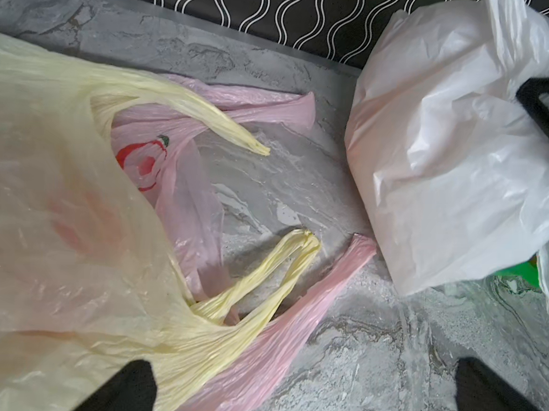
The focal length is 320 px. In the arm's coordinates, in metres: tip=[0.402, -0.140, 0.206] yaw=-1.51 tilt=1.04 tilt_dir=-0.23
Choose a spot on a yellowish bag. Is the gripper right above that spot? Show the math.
Yellowish bag: pixel (25, 287)
Going straight down, the gripper lands at: (209, 383)
Gap right in the picture ~ -0.113 m
Gap up in the picture ~ 0.044 m
Picture right, in the arm's axes = (cos(yaw), sin(yaw)) = (cos(-1.51), sin(-1.51)) = (0.061, -0.998)
Picture up, in the arm's axes = (-sin(yaw), cos(yaw)) = (0.998, 0.061)
Move = gap right * picture right + gap up * picture up = -0.113 * (0.061, -0.998) + 0.044 * (0.998, 0.061) = (0.037, 0.115) m
Target = tip + move = (0.402, -0.140) + (0.037, 0.115) = (0.439, -0.025) m
Distance to move = sqrt(0.037**2 + 0.115**2) = 0.121 m
Lined up (within 0.02 m)? 0.121 >= 0.02, so no
